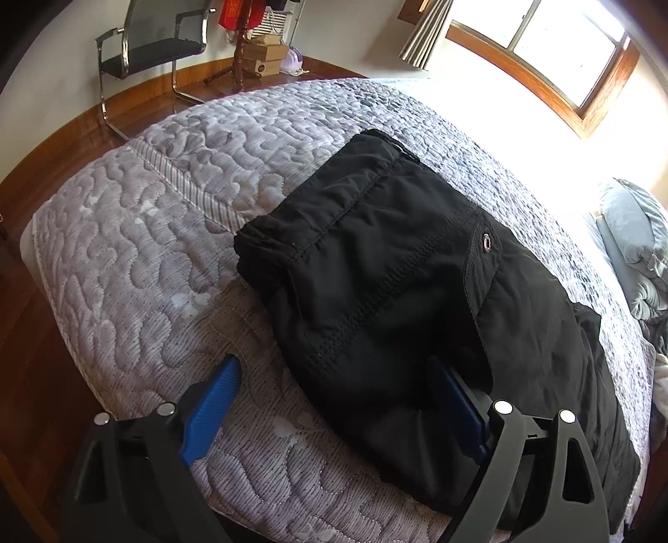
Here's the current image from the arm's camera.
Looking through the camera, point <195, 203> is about 18.6 centimeters away.
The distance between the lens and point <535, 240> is 33.7 centimeters.
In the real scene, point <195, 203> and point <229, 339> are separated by 12.2 centimeters, point to point.
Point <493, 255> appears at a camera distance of 16.2 centimeters.
